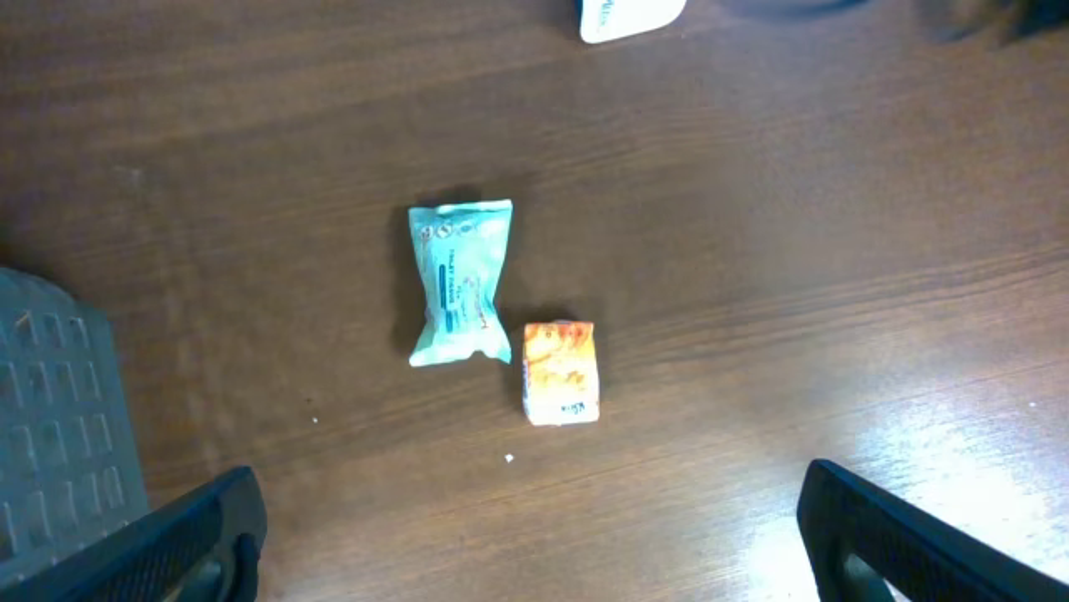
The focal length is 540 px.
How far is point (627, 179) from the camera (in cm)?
44.7
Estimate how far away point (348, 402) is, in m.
0.418
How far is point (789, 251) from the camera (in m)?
0.451
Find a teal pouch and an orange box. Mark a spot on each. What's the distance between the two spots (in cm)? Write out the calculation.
Teal pouch: at (458, 231), depth ≈ 39.4 cm
Orange box: at (558, 343), depth ≈ 40.5 cm
Difference in the image plane ≈ 11.0 cm
Depth difference = 40.5 − 39.4 = 1.1 cm
Distance = √(difference in the image plane² + depth difference²) = √(11.0² + 1.1²) = 11.1 cm
